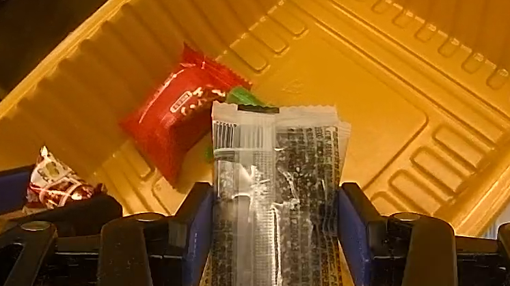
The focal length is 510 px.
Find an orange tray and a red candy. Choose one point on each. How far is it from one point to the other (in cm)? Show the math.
Orange tray: at (457, 41), depth ≈ 26.2 cm
Red candy: at (172, 119), depth ≈ 25.6 cm
Difference in the image plane ≈ 15.4 cm
Depth difference = 26.2 − 25.6 = 0.6 cm
Straight-line distance = √(difference in the image plane² + depth difference²) = √(15.4² + 0.6²) = 15.4 cm
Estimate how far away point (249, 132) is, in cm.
14.9
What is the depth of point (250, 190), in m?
0.138
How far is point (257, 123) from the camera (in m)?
0.151
